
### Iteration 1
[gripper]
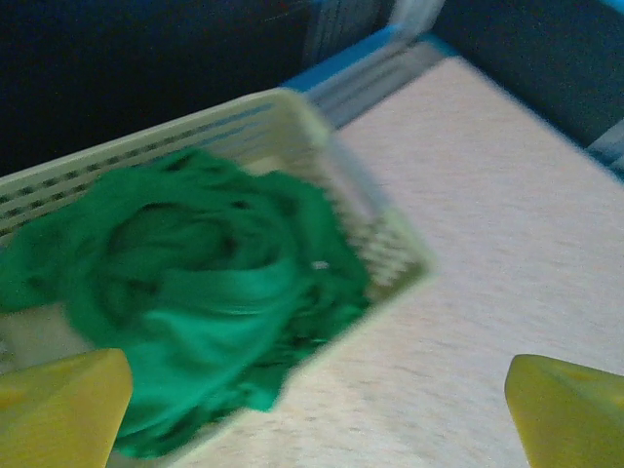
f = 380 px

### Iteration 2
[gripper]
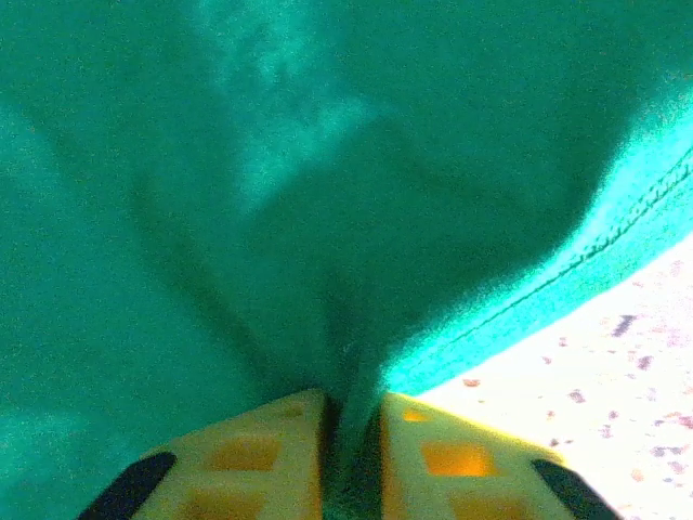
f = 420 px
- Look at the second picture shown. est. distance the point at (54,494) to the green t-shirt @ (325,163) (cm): 9.9
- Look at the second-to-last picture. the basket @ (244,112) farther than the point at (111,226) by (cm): 6.4
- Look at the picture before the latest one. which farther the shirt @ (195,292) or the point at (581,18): point at (581,18)
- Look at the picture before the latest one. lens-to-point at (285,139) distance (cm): 36.5
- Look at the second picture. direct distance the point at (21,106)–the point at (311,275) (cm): 7.4
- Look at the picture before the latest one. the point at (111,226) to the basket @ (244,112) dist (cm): 14.4
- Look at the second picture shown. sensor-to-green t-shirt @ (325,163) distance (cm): 8.7
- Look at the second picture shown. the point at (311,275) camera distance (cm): 8.9
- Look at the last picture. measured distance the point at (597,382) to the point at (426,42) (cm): 8.0
